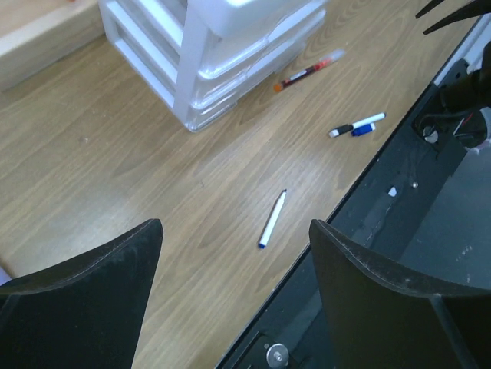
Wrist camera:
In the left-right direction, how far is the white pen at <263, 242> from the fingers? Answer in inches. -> 1.1 inches to the right
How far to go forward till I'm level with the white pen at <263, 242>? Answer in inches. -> Around 4.6 inches
